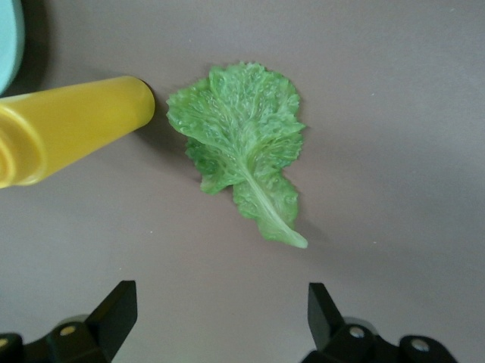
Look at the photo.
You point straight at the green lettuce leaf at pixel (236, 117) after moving 0.005 m to the right and 0.104 m up.
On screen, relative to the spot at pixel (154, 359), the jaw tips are higher.
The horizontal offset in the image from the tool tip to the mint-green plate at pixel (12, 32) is 0.178 m to the left.
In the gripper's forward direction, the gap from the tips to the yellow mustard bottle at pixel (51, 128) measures 0.007 m.
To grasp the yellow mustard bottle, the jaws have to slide left.
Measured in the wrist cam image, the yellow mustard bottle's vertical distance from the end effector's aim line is 0.090 m up.
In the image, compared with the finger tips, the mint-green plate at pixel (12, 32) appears higher.
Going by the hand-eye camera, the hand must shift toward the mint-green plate up.
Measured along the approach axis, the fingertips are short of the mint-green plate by 0.097 m.
